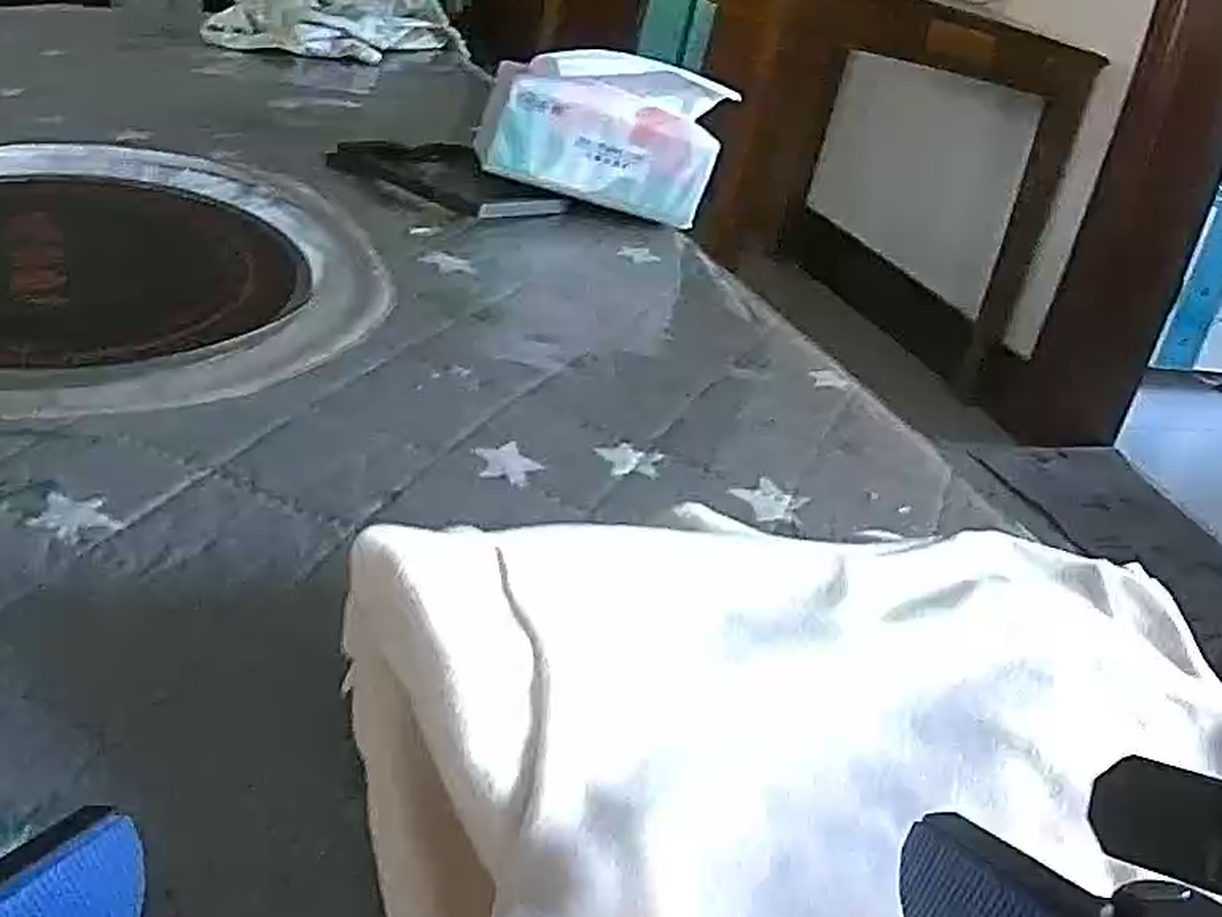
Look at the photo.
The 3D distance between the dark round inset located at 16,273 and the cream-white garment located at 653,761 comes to 36 cm.
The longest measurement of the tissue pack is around 12 cm.
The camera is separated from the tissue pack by 60 cm.
